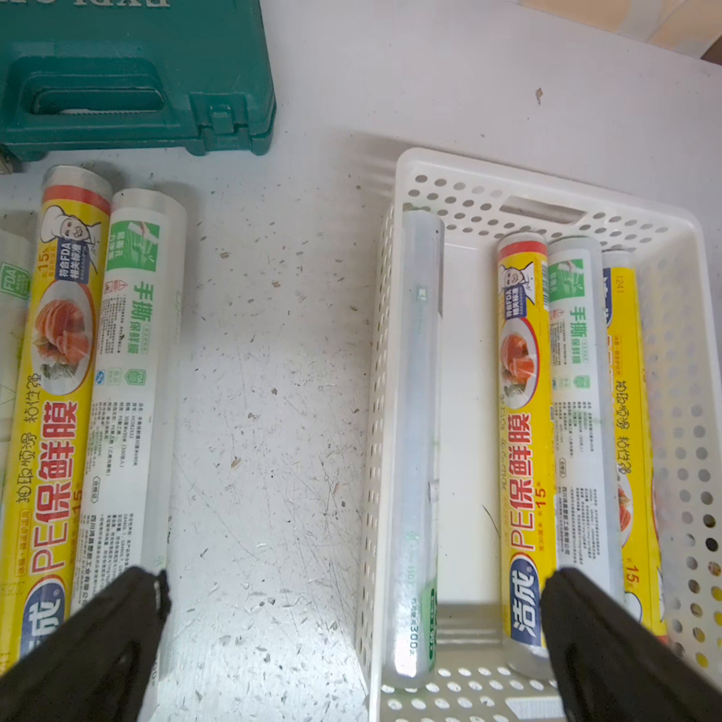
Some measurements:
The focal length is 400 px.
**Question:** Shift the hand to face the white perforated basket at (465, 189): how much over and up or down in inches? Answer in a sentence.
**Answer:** To center the white perforated basket on the tool axis, the gripper moves 3.2in to the right and 2.3in up.

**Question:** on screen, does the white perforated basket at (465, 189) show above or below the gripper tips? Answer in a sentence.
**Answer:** The white perforated basket at (465, 189) appears above the gripper tips in the picture.

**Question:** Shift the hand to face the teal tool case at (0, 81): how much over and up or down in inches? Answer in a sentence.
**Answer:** To center the teal tool case on the tool axis, the gripper moves 8.8in to the left and 4.7in up.

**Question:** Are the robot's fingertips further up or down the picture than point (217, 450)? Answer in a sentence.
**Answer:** In the picture, the robot's fingertips appear further down.

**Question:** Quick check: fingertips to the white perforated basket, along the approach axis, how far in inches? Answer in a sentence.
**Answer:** Along where the gripper points, the separation between its tips and the white perforated basket is 10.0in.

